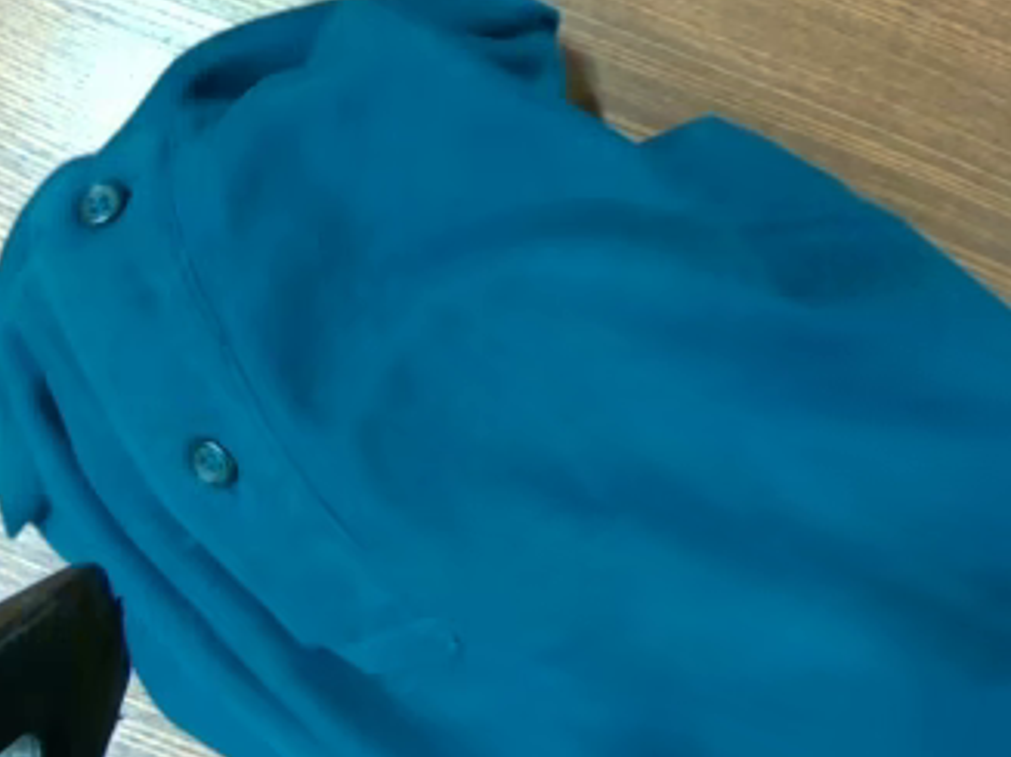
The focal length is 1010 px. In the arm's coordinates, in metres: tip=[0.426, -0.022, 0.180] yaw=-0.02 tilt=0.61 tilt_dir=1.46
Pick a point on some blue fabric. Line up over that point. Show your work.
Blue fabric: at (687, 508)
Spot straight below the gripper: (566, 482)
Offset right in the image ≈ 0.028 m
Offset up in the image ≈ -0.002 m
Image right, in the arm's axes = (cos(yaw), sin(yaw)) = (cos(-0.02), sin(-0.02)) = (1.000, -0.020)
Image up, in the arm's axes = (-sin(yaw), cos(yaw)) = (0.020, 1.000)
Move = offset right · image right + offset up · image up = 0.028 · (1.000, -0.020) + (-0.002) · (0.020, 1.000) = (0.028, -0.003) m
Target = tip + move = (0.426, -0.022) + (0.028, -0.003) = (0.454, -0.025) m
Length of the move = √(0.028² + (-0.003)²) = 0.028 m
Lined up before the move (within 0.02 m)? 0.028 ≥ 0.02, so no
